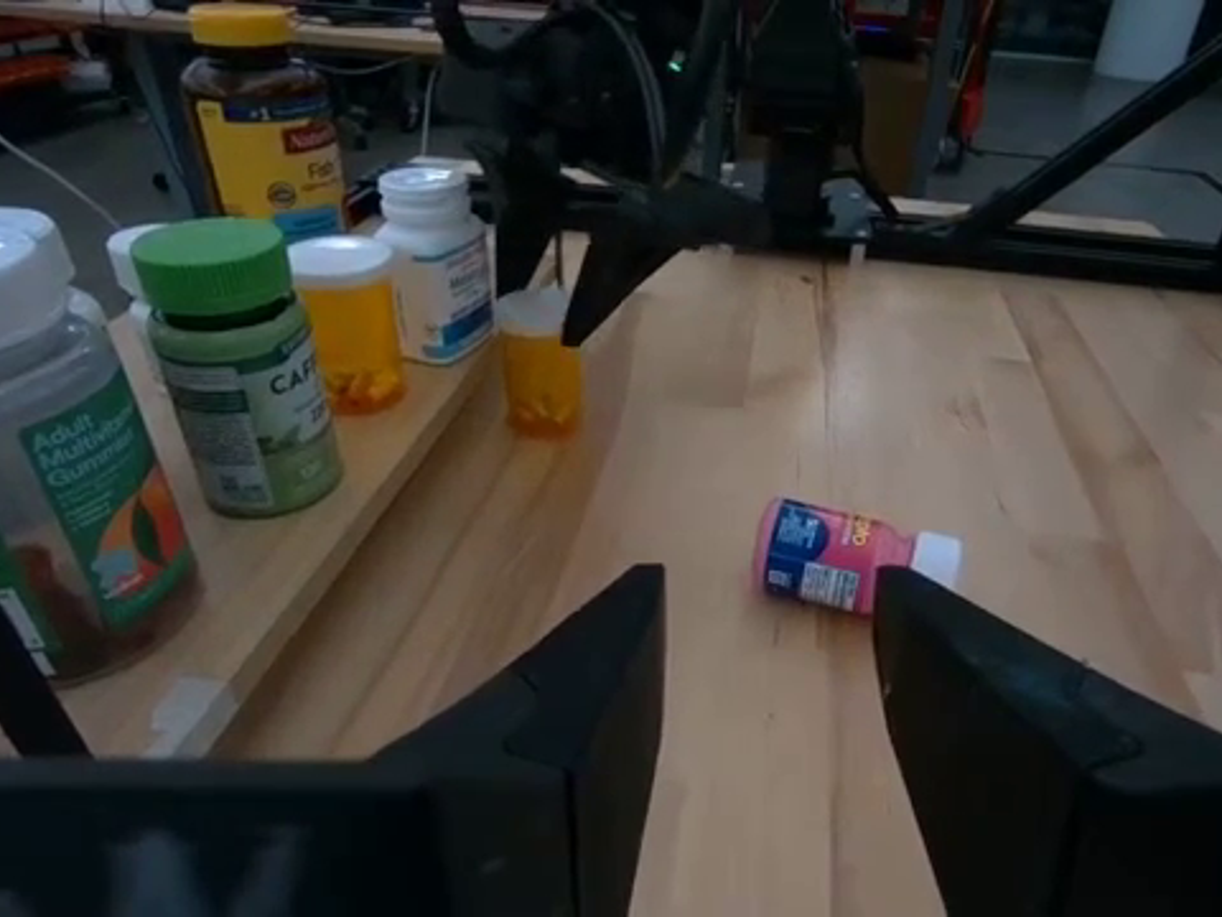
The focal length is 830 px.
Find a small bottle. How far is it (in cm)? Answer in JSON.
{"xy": [540, 373], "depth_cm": 40.5}
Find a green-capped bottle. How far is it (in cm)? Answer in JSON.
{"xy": [245, 357], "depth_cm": 26.1}
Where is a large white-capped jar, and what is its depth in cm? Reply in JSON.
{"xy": [16, 431], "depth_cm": 19.1}
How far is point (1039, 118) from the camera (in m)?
4.205
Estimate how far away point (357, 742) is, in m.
0.270
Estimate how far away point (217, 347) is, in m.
0.256
